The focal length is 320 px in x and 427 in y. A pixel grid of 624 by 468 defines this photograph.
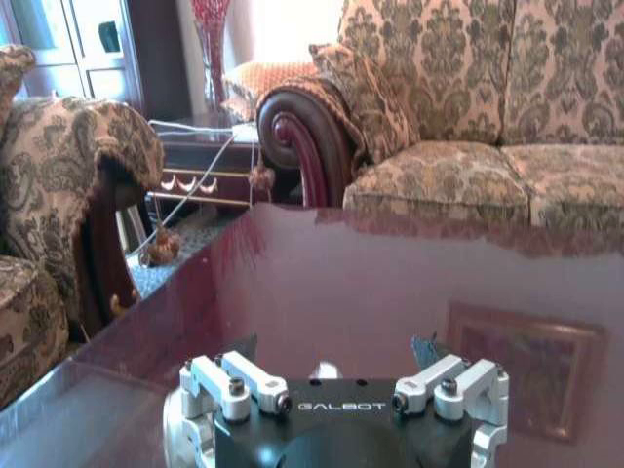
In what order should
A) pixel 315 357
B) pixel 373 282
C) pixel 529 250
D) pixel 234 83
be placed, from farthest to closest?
1. pixel 234 83
2. pixel 529 250
3. pixel 373 282
4. pixel 315 357

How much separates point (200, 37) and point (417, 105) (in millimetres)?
1262

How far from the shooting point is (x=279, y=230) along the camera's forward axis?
0.566 meters

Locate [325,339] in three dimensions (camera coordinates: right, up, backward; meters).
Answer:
(0.010, -0.082, -0.339)

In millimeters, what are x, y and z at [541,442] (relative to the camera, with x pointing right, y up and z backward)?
(171, -116, -238)

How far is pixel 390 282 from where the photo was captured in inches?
16.74

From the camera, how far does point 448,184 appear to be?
0.921 m

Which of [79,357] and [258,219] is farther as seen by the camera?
[258,219]

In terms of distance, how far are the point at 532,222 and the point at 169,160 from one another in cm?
131.9

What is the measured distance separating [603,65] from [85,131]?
1.688 metres

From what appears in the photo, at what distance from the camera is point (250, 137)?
48.57 inches

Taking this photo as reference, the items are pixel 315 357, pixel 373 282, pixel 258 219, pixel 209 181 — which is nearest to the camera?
pixel 315 357

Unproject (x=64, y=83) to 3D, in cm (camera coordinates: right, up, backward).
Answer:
(-159.3, 73.1, -200.0)

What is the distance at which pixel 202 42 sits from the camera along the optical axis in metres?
1.820

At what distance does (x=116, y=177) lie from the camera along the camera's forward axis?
0.751 metres

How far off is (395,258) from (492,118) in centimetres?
111.9

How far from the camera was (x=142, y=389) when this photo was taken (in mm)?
295

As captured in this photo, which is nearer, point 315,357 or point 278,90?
point 315,357

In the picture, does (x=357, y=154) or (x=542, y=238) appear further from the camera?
(x=357, y=154)

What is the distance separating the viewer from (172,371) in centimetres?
31.1

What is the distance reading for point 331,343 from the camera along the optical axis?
335 millimetres

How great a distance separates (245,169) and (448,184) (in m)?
0.744

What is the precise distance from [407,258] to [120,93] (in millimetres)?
2041
